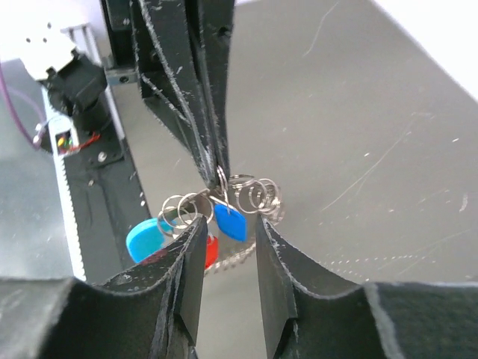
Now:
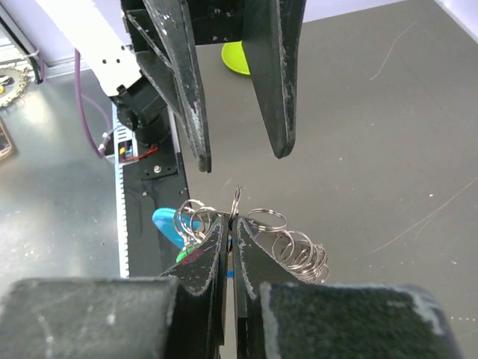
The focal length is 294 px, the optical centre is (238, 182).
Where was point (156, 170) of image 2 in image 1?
[101, 157]
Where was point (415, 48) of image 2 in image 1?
[341, 25]
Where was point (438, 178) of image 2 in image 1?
[371, 139]
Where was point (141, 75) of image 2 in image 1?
[73, 57]
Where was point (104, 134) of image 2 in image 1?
[38, 127]
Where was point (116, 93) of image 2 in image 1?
[46, 76]
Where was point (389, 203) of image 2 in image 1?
[331, 165]
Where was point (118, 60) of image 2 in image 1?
[45, 40]
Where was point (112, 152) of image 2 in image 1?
[49, 146]
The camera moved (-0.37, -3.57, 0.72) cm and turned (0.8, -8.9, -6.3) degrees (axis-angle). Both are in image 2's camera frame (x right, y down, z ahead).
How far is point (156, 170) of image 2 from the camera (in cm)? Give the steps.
Match in image 1: (101, 157)
Lens distortion: small
Corrected for the turn = (101, 157) rotated by (-0.8, 8.9, 6.3) degrees = (156, 151)
Parallax in y = 151 − 170 = -19 px
Pixels from centre = 151 − 182 = -31 px
Depth = (focal length × move down − pixels from centre × move ahead) ÷ parallax = (294 × (-3.57) − (-31) × 0.72) ÷ (-19) = (-1049.58 − (-22.32)) ÷ (-19) = -1027.26 ÷ (-19) = 54.1 cm
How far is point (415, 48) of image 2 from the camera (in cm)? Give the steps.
Match in image 1: (341, 25)
Lens distortion: small
Corrected for the turn = (341, 25) rotated by (-0.8, 8.9, 6.3) degrees = (413, 34)
Parallax in y = 34 − 48 = -14 px
Pixels from centre = 34 − 182 = -148 px
Depth = (focal length × move down − pixels from centre × move ahead) ÷ parallax = (294 × (-3.57) − (-148) × 0.72) ÷ (-14) = (-1049.58 − (-106.56)) ÷ (-14) = -943.02 ÷ (-14) = 67.4 cm
